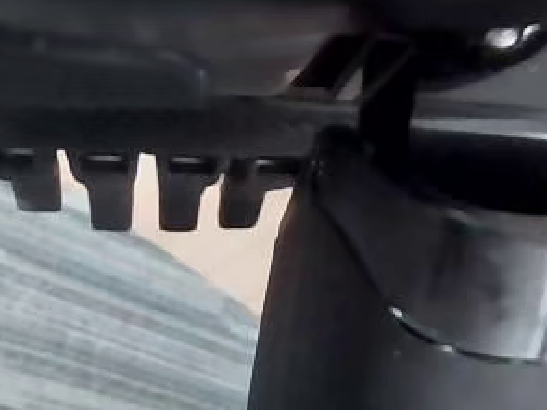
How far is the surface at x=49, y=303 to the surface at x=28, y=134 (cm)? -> 41.6 centimetres
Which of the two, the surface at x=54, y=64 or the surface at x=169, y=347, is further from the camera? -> the surface at x=169, y=347
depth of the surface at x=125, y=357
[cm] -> 49.0 centimetres
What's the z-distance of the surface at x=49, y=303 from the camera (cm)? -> 46.7 centimetres
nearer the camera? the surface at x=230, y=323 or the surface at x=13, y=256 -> the surface at x=13, y=256
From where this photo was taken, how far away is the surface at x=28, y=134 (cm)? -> 9.5 centimetres
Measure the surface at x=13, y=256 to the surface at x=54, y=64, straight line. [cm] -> 46.7 centimetres
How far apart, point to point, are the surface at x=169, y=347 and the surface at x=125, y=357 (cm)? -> 4.9 centimetres
